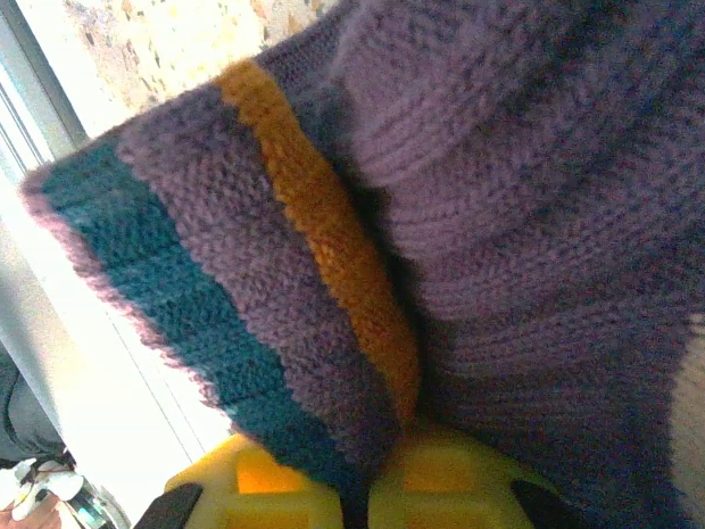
### From the surface at (91, 422), how far is the surface at (530, 288) in meters? Digits only.
0.446

### Distance of the surface at (548, 220) relative to the surface at (35, 154) in meters? Digits only.
0.218

### how far past the surface at (11, 97) is the surface at (91, 422), depth-wise
In meters, please. Digits only.
0.212

### distance from the surface at (69, 22) to the surface at (11, 97) in meters? Digits only.
0.083

### Which one is more in the foreground, the surface at (548, 220) or the surface at (52, 278)?
surface at (548, 220)

### Identify whichever of the surface at (69, 22) and the surface at (530, 288) lies farther from the camera.
surface at (69, 22)

